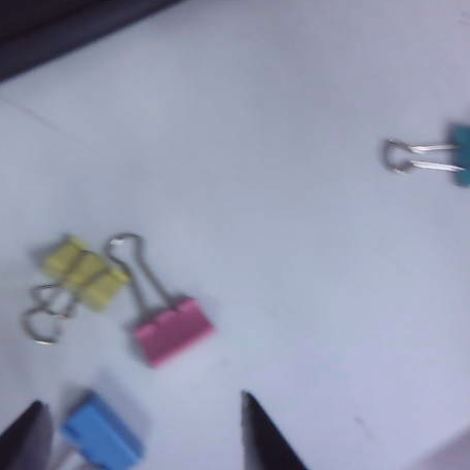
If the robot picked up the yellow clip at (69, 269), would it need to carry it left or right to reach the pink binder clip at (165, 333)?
right

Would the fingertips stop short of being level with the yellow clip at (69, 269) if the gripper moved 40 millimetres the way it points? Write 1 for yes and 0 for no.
1

